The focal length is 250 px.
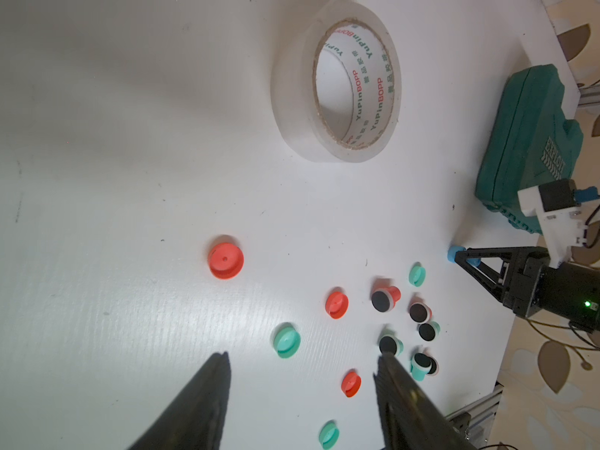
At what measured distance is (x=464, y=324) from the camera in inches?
18.02

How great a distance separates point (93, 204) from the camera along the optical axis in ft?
0.495

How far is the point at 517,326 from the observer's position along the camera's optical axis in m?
0.663

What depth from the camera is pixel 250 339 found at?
224 millimetres

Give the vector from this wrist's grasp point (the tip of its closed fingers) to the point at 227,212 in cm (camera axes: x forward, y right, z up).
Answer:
(9.8, -5.7, 5.9)

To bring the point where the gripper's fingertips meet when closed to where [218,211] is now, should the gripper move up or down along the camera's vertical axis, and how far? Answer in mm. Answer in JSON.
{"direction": "up", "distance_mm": 60}

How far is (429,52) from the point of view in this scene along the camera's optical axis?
0.919ft

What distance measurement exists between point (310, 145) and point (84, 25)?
14.0 cm

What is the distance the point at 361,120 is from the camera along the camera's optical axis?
8.94 inches

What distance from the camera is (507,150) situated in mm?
355

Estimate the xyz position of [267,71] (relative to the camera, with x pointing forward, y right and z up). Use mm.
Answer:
(190, -25, 109)

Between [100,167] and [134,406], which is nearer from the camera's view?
[100,167]

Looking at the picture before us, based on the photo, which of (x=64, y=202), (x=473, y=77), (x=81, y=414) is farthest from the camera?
(x=473, y=77)

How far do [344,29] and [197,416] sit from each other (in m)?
0.220

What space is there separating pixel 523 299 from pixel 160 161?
1.305ft

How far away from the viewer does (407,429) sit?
0.067 m

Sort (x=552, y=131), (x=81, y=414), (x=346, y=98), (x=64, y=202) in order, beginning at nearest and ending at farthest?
(x=64, y=202) → (x=81, y=414) → (x=346, y=98) → (x=552, y=131)

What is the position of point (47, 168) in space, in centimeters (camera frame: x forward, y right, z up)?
(13.8, -13.7, 2.9)

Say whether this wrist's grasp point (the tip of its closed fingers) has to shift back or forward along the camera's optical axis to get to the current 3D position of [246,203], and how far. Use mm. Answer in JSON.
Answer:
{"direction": "forward", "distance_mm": 104}

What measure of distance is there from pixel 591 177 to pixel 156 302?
0.921 metres

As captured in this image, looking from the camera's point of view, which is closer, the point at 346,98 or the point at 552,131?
the point at 346,98

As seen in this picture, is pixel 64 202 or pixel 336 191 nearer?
pixel 64 202

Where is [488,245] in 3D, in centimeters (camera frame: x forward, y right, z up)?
(45.2, 34.4, -3.6)

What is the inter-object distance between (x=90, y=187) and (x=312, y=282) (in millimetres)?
184

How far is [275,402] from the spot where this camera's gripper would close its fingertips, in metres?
0.198

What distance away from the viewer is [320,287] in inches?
10.08

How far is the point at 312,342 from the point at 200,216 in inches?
6.67
